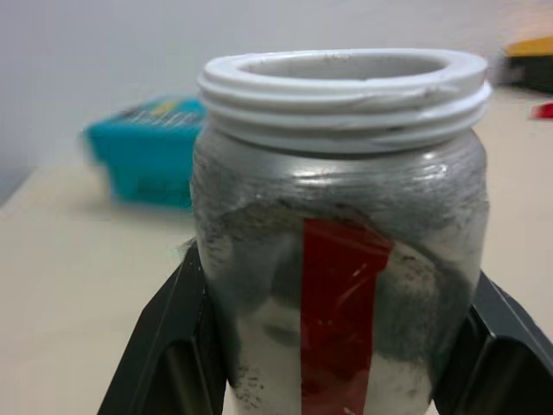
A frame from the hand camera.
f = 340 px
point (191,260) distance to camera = 2.9 in
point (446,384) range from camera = 2.6 in
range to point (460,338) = 2.5 in
